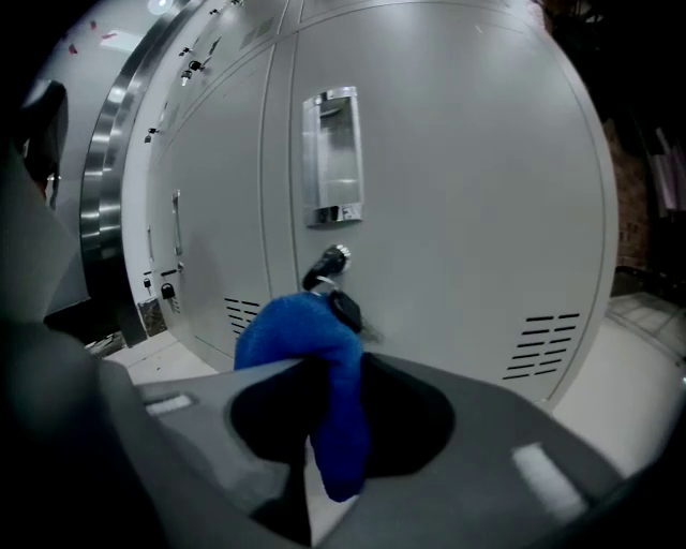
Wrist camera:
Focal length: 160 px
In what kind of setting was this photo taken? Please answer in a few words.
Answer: Indoors, in front of metal lockers.
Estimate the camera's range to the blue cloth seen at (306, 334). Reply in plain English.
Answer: Maybe 83mm.
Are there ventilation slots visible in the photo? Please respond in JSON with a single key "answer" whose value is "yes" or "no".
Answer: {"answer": "yes"}
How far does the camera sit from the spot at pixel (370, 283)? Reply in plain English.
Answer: 110mm or so.
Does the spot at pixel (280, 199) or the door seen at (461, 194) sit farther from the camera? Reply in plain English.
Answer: Probably the spot at pixel (280, 199).
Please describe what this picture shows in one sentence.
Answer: The picture shows a gripper holding a soft blue item in front of grey metal lockers that have recessed handles and keys hanging from their locks.
